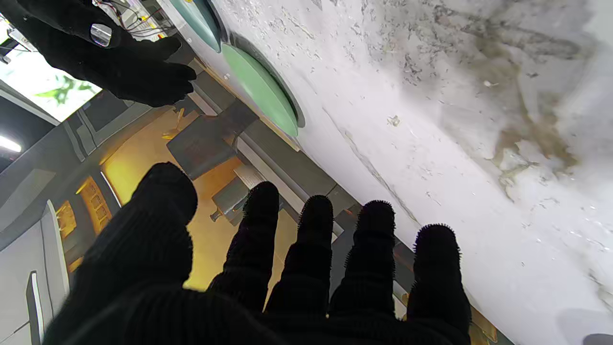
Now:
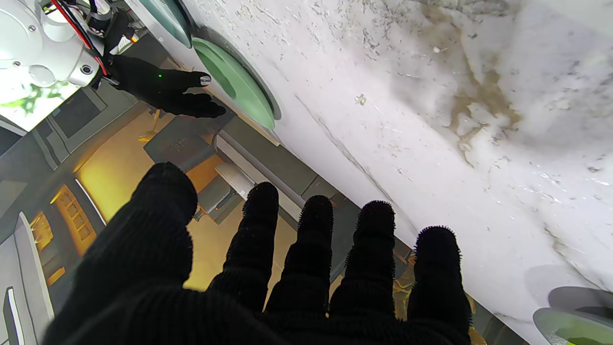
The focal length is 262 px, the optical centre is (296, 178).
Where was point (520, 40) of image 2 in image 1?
[589, 86]
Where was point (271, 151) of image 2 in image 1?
[292, 157]
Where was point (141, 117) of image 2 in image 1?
[166, 114]
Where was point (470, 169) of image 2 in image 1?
[509, 204]
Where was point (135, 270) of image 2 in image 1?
on the gripper
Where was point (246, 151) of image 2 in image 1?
[266, 155]
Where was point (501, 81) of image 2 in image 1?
[560, 123]
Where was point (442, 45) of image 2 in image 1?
[494, 80]
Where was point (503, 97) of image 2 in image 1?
[560, 140]
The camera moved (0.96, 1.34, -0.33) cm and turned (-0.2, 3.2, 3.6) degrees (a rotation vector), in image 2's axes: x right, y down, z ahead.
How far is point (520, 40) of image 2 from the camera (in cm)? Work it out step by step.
Match in image 1: (589, 86)
Lens distortion: too large to triangulate
Estimated depth: about 9.5 cm
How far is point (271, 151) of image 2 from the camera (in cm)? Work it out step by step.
Match in image 1: (292, 157)
Lens distortion: small
Corrected for the turn = (292, 157) rotated by (0.2, -3.2, -3.6) degrees = (276, 157)
Shift in y = 157 - 151 = 6 px, too small to triangulate
Estimated depth: about 64.5 cm
